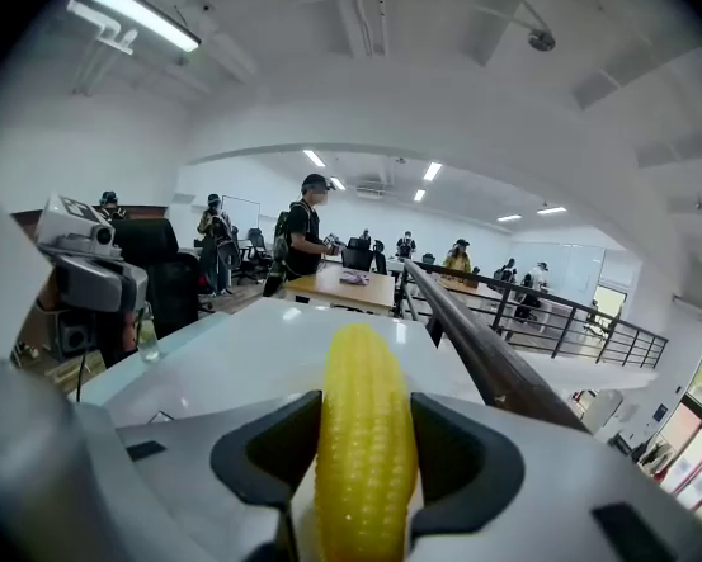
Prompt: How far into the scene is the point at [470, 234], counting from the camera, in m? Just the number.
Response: 4.82

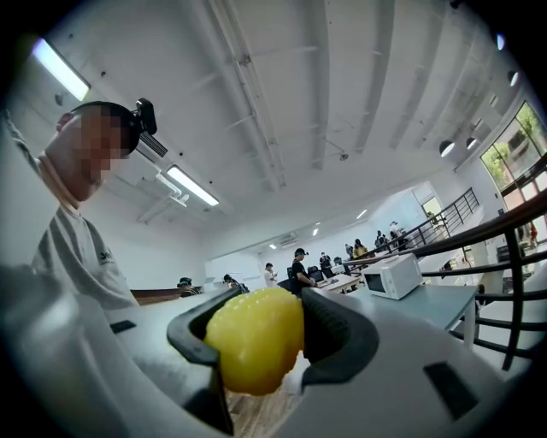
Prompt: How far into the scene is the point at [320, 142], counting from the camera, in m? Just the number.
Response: 2.60

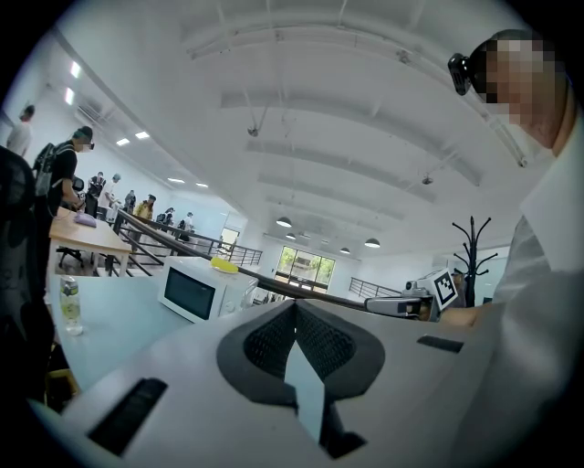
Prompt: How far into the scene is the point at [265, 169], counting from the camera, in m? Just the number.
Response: 4.24

